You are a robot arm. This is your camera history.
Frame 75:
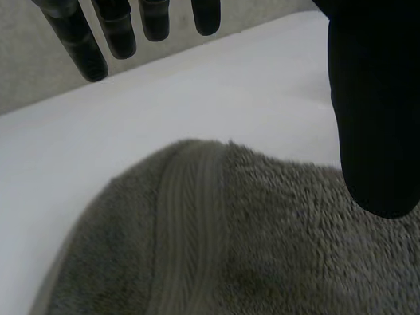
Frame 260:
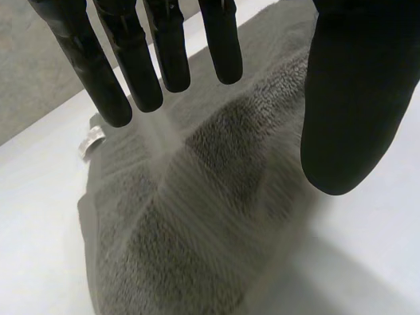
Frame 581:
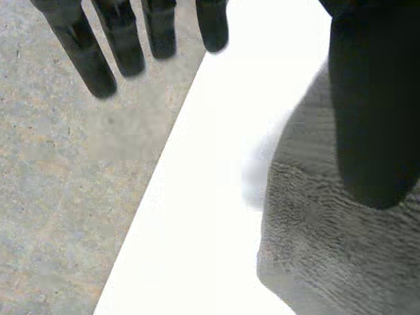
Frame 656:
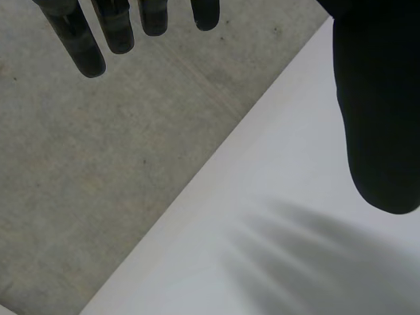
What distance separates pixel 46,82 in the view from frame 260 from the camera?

~65.0 cm

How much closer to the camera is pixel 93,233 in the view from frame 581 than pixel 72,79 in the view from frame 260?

14.0 cm

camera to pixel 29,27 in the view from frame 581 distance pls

~46.9 cm

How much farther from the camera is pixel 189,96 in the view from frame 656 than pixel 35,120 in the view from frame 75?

10.4 cm

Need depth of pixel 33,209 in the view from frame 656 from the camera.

~59.4 cm

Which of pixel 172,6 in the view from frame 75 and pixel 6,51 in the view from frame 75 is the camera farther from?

Pixel 172,6 in the view from frame 75

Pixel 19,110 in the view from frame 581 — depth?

~47.6 cm

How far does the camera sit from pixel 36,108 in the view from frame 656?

~58.5 cm

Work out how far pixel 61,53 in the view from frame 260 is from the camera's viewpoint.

~64.5 cm

